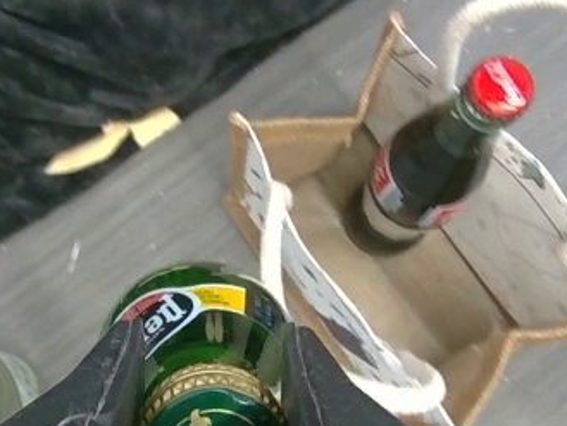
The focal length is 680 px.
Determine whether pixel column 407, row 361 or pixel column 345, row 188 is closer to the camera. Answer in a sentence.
Pretty sure it's pixel column 407, row 361.

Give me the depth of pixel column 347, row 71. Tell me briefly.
Looks like 560 millimetres.

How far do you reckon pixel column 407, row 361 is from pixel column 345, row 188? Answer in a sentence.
The distance is about 194 millimetres.

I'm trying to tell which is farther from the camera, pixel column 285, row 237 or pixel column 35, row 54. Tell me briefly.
Probably pixel column 35, row 54.

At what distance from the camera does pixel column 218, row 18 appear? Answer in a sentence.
I'd estimate 473 millimetres.

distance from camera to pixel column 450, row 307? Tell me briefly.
Roughly 516 millimetres from the viewpoint.

